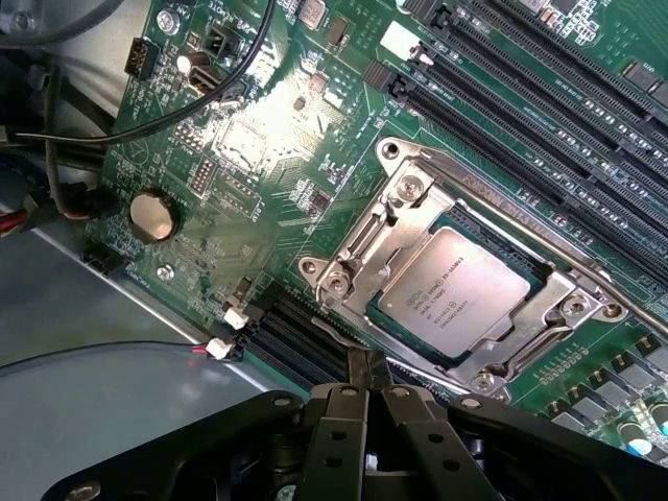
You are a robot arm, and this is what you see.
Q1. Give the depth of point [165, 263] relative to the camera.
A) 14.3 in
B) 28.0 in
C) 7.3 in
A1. C

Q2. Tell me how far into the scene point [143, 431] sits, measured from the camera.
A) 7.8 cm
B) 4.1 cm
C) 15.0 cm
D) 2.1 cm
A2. C

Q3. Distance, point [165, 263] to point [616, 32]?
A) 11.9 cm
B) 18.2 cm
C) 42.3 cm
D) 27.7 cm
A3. B

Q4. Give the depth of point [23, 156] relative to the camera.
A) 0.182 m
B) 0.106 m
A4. A

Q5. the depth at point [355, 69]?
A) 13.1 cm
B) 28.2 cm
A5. A

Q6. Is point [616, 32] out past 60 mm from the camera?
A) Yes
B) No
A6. A

